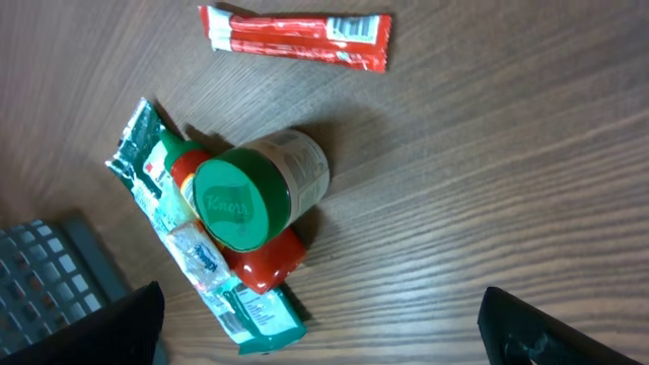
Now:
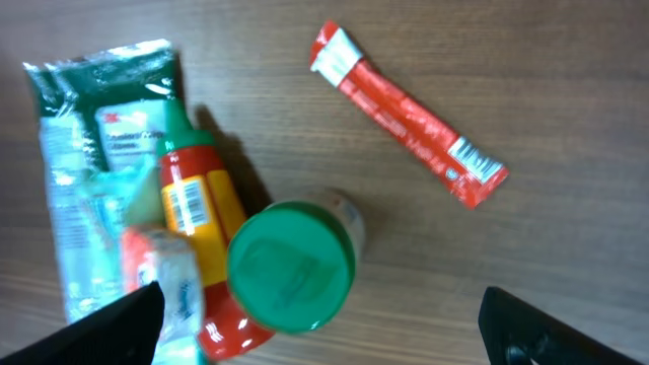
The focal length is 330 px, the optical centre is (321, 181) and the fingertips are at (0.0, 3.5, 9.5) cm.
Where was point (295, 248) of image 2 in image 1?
[221, 186]
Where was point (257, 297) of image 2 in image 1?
[228, 233]
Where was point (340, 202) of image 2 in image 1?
[279, 135]
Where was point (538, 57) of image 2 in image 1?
out of view
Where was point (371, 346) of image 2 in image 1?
[390, 239]
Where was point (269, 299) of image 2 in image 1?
[234, 231]
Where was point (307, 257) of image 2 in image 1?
[230, 188]
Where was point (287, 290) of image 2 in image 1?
[237, 218]
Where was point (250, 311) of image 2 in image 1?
[232, 245]
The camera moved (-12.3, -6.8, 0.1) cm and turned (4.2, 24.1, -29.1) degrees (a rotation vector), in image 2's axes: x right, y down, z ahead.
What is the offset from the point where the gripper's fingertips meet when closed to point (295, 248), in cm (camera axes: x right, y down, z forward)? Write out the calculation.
In image 1: (221, 186)
Lens distortion: small
With the camera's turn undone = (221, 186) rotated by (-4.2, -24.1, 29.1) degrees = (50, 111)
Disparity in x = 50 - 295 = -245 px
Pixels from centre = 50 - 321 = -271 px
Depth = (focal length × move right - pixels from centre × move ahead) / disparity = (330 × (-12.3) - (-271) × 0.1) / (-245) = (-4059 - (-27.1)) / (-245) = -4031.9 / (-245) = 16.5 cm
Right of the camera = (x - centre x) × depth / focal length = (295 - 321) × 16.5 / 330 = -1.3 cm
Down from the camera = (y - centre y) × depth / focal length = (248 - 181) × 16.5 / 330 = 3.4 cm
Offset = (right, down, depth) - fingertips = (-1.3, 3.4, 16.5) - (0.0, 3.5, 9.5) = (-1.3, -0.1, 7.0) cm
Between the fingers? no
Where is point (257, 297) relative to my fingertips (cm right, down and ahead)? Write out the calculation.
In image 1: (228, 233)
Lens distortion: small
With the camera's turn undone = (228, 233) rotated by (-4.2, -24.1, 29.1) degrees = (24, 166)
Disparity in x = 24 - 257 = -233 px
Pixels from centre = 24 - 321 = -297 px
Depth = (focal length × move right - pixels from centre × move ahead) / disparity = (330 × (-12.3) - (-297) × 0.1) / (-233) = (-4059 - (-29.7)) / (-233) = -4029.3 / (-233) = 17.3 cm
Right of the camera = (x - centre x) × depth / focal length = (257 - 321) × 17.3 / 330 = -3.4 cm
Down from the camera = (y - centre y) × depth / focal length = (297 - 181) × 17.3 / 330 = 6.1 cm
Offset = (right, down, depth) - fingertips = (-3.4, 6.1, 17.3) - (0.0, 3.5, 9.5) = (-3.4, 2.6, 7.8) cm
Between the fingers? no
